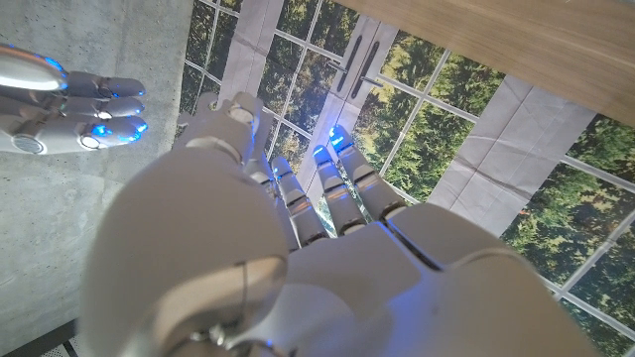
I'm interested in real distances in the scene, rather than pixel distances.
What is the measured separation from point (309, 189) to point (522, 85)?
50.4 cm

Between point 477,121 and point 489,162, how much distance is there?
80mm

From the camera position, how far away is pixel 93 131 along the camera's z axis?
6.67 inches

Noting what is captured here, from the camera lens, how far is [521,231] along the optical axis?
0.443m

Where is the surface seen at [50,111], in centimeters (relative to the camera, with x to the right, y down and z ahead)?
(-19.2, -4.9, 16.3)

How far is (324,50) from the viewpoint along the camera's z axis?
0.578 meters

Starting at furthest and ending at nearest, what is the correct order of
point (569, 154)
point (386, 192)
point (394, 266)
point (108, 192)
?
point (108, 192), point (569, 154), point (386, 192), point (394, 266)

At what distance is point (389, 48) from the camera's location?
0.509 metres

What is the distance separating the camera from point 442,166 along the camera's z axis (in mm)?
491

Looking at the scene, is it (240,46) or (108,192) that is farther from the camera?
(108,192)

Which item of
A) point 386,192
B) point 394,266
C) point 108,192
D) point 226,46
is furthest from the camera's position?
point 108,192

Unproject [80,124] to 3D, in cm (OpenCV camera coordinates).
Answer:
(-17.3, -4.1, 16.6)

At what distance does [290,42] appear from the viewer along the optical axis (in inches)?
24.46

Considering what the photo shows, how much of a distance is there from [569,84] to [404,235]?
48.9 centimetres

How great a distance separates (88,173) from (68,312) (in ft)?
2.257

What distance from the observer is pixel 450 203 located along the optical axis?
491 mm

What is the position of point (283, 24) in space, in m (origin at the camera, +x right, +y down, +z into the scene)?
(-0.082, -0.412, 0.623)

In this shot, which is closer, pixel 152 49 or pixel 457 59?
pixel 457 59

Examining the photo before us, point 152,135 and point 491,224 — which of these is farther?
point 152,135

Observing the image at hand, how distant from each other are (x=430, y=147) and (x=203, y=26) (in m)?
0.819

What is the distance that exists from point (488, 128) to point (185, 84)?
0.985m

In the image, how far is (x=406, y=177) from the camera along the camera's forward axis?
527 millimetres

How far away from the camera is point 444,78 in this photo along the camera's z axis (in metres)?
0.471
